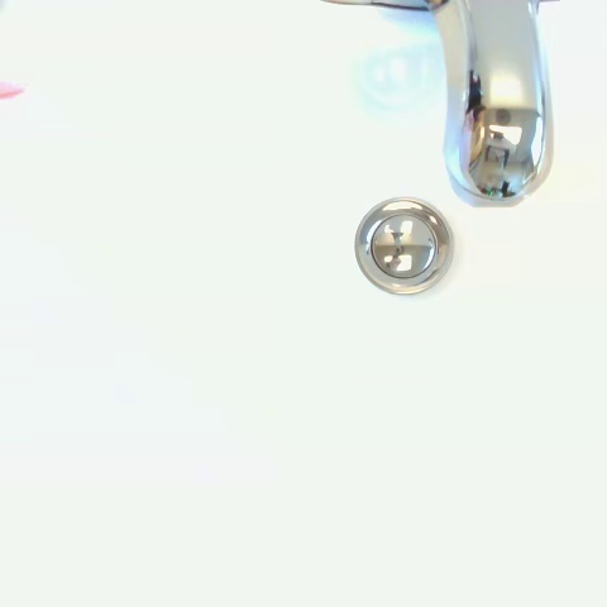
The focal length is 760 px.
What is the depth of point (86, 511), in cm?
47.8
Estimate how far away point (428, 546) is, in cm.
45.3
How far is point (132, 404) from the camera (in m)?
0.480
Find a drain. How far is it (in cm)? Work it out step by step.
Pixel: (402, 245)
Edges: (354, 246), (450, 246)
Size in the image = 450 − 354 = 96 px
Real size ≈ 5.8 cm
Depth = focal length × real size / size in the image = 760 × 5.8 / 96 = 45.9 cm
